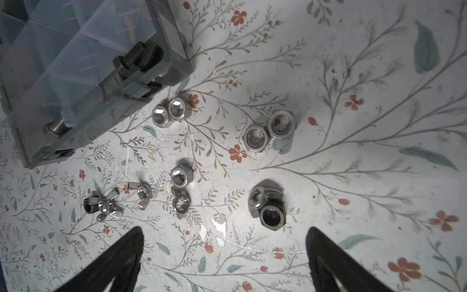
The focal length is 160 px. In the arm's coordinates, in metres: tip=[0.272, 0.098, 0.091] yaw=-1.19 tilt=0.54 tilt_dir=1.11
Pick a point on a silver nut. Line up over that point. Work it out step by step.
Silver nut: pixel (258, 198)
Where the gripper would land: (251, 189)
Gap right in the image ~ 0.008 m
Gap up in the image ~ -0.005 m
Image right, in the arm's axes = (cos(yaw), sin(yaw)) = (cos(-1.19), sin(-1.19)) = (0.372, -0.928)
Image up, in the arm's axes = (-sin(yaw), cos(yaw)) = (0.928, 0.372)
Move = gap right * image right + gap up * image up = 0.008 * (0.372, -0.928) + (-0.005) * (0.928, 0.372) = (-0.002, -0.009) m
Goal = tip + move = (0.272, 0.098) + (-0.002, -0.009) = (0.270, 0.089) m
Length of the move = sqrt((-0.002)**2 + (-0.009)**2) = 0.009 m
Lined up before the move (within 0.02 m)? 0.009 < 0.02, so yes
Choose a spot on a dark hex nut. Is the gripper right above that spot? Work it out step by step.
Dark hex nut: pixel (273, 216)
Where the gripper would land: (251, 189)
Gap right in the image ~ 0.023 m
Gap up in the image ~ -0.019 m
Image right, in the arm's axes = (cos(yaw), sin(yaw)) = (cos(-1.19), sin(-1.19)) = (0.372, -0.928)
Image up, in the arm's axes = (-sin(yaw), cos(yaw)) = (0.928, 0.372)
Move = gap right * image right + gap up * image up = 0.023 * (0.372, -0.928) + (-0.019) * (0.928, 0.372) = (-0.009, -0.028) m
Goal = tip + move = (0.272, 0.098) + (-0.009, -0.028) = (0.263, 0.070) m
Length of the move = sqrt((-0.009)**2 + (-0.028)**2) = 0.029 m
Lined up (within 0.02 m)? 0.029 >= 0.02, so no
